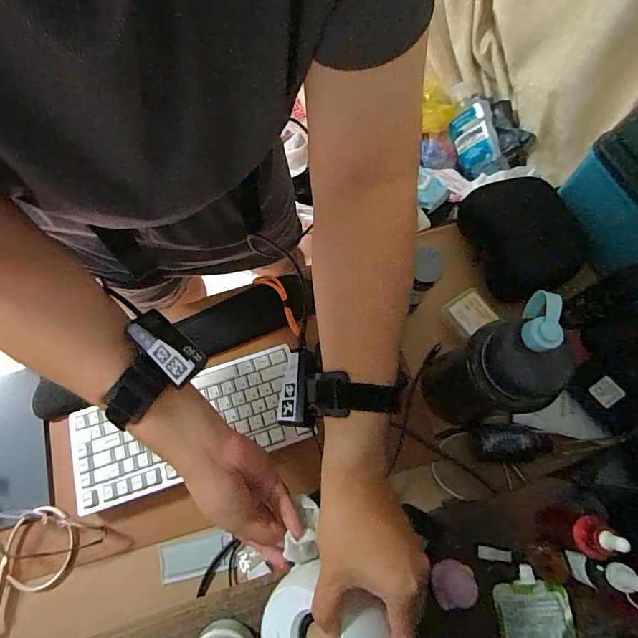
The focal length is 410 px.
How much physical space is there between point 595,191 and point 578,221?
46mm

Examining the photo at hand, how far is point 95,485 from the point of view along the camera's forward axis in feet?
1.666

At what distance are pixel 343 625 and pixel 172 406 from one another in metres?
0.218

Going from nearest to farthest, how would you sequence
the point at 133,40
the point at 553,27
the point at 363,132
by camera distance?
the point at 133,40 → the point at 363,132 → the point at 553,27

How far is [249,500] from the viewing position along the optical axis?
372 mm

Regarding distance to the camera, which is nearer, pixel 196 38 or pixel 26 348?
pixel 196 38

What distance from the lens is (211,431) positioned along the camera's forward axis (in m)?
0.362

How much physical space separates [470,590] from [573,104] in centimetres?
79.4

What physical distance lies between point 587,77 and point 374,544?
0.812 m

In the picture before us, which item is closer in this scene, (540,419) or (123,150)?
(123,150)

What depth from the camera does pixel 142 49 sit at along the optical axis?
0.743 ft

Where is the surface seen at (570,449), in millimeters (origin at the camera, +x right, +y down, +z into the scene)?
(310, 163, 552)

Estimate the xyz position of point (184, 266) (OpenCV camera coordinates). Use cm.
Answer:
(-19.9, -7.8, 59.0)

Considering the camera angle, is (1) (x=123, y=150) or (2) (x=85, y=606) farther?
(2) (x=85, y=606)

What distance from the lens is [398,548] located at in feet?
1.027

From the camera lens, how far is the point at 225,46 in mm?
247

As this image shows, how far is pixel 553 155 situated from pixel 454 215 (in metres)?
0.342

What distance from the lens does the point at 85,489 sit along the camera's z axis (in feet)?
1.668

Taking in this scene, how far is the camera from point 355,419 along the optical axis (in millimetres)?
331

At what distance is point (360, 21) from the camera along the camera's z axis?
0.253 metres

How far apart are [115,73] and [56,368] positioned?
0.232m

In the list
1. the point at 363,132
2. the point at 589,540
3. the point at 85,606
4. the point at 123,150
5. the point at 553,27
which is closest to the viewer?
the point at 123,150

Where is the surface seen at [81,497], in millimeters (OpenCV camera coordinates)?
(-302, 225, 505)
